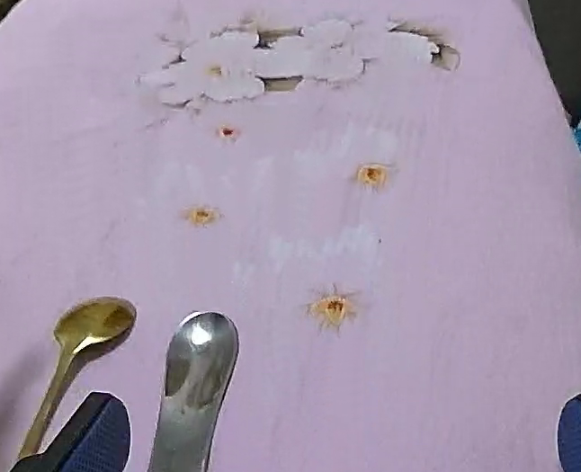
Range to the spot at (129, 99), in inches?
11.7 in
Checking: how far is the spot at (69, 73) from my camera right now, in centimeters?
34.9 cm
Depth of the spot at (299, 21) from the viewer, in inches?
13.8 in
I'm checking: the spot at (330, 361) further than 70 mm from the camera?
yes
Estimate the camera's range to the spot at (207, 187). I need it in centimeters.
21.7 cm
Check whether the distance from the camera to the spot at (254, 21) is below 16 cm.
no
